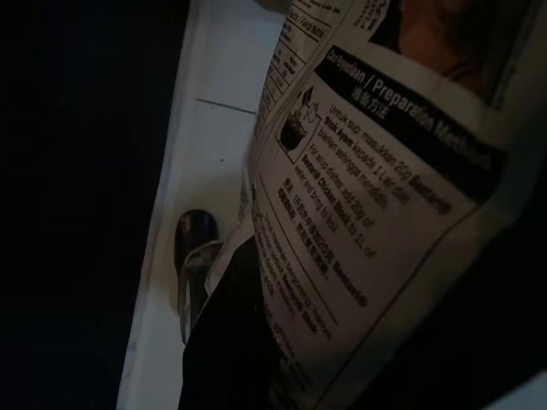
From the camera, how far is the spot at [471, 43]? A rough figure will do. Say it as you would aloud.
Seven centimetres.
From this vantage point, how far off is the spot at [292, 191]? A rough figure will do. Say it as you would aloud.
Seven centimetres.
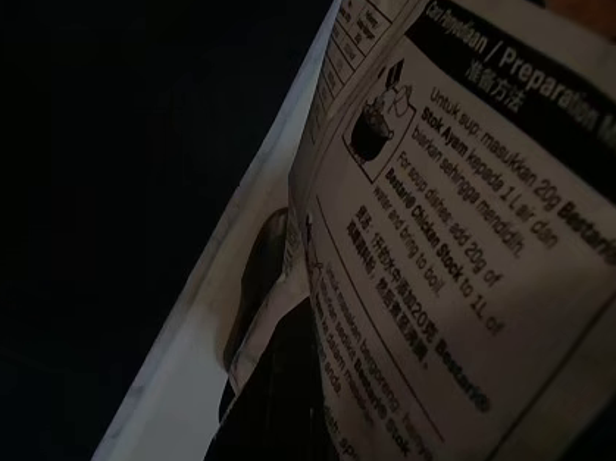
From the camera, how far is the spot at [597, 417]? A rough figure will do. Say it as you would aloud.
Six centimetres.
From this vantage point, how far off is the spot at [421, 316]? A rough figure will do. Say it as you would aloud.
Six centimetres.
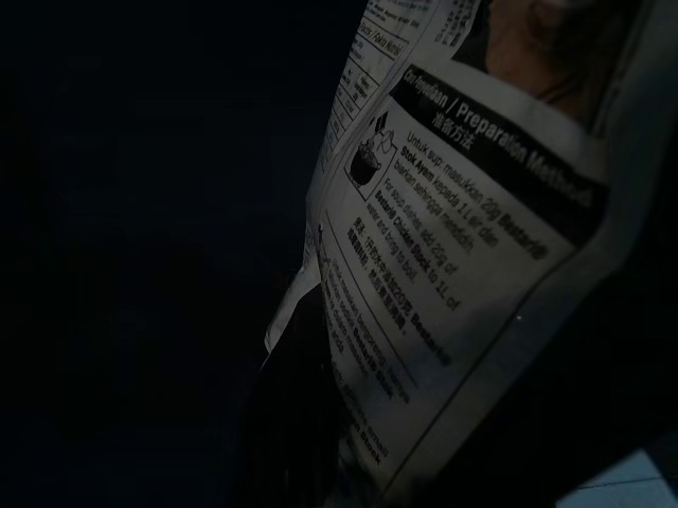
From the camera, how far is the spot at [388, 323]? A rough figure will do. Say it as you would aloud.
Seven centimetres.
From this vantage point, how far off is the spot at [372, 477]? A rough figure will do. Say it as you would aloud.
Seven centimetres.
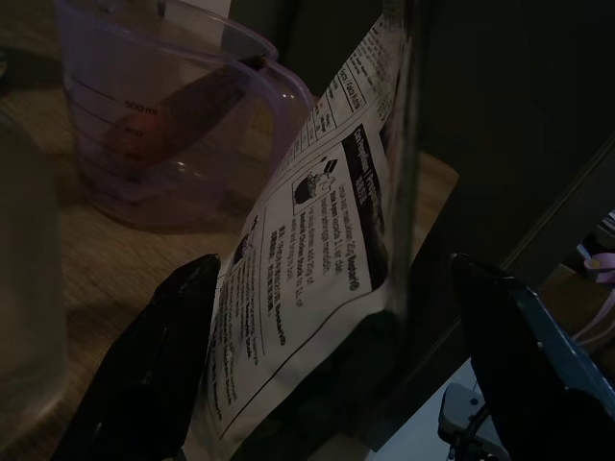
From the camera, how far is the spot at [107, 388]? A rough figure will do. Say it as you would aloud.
Six centimetres.
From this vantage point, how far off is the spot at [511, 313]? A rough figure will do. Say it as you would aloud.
Eight centimetres.
